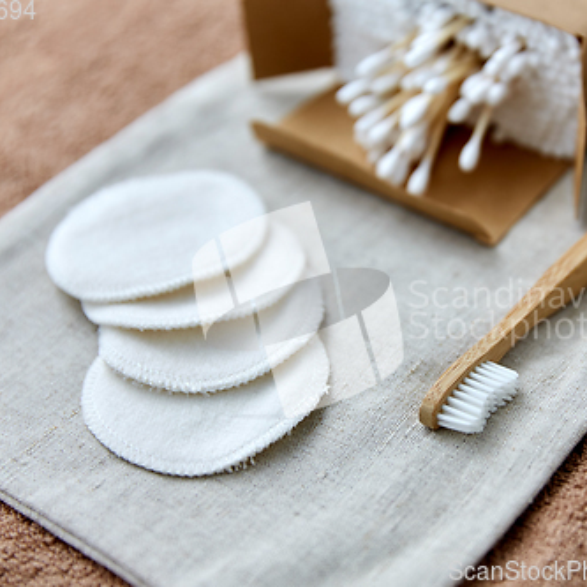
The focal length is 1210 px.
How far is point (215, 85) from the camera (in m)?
0.492
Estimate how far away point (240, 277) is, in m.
0.402
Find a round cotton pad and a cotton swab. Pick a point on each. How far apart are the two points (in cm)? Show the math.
Round cotton pad: at (201, 416), depth ≈ 37.4 cm
Cotton swab: at (475, 141), depth ≈ 43.1 cm
Difference across the image ≈ 12.8 cm
Depth difference = 43.1 - 37.4 = 5.7 cm
Total distance = √(difference across the image² + depth difference²) = √(12.8² + 5.7²) = 14.0 cm
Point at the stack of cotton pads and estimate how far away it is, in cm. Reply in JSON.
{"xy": [180, 326], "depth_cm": 38.6}
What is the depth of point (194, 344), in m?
0.386
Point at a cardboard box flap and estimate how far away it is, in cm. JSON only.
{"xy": [448, 184], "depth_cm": 44.0}
